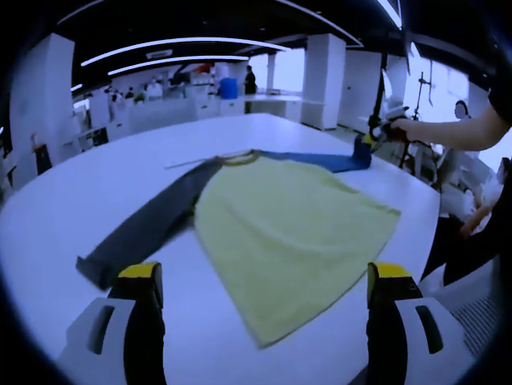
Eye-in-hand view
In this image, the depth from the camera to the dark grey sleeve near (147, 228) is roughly two hundred sixty-five millimetres.
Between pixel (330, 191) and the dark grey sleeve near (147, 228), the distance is three hundred eighty-three millimetres.
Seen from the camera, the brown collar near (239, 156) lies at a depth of five hundred twelve millimetres.
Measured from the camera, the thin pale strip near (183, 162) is four hundred eighty-seven millimetres away.
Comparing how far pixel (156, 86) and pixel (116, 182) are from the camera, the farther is pixel (156, 86).
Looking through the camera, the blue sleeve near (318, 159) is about five hundred nineteen millimetres away.
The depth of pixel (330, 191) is three hundred seventy-eight millimetres.
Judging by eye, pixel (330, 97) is three thousand five hundred ninety-one millimetres from the camera.
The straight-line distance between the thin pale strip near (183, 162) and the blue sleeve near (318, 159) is four hundred eight millimetres.
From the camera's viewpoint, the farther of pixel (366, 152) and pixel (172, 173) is pixel (366, 152).
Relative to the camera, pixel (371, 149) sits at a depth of four hundred eighty-four millimetres.
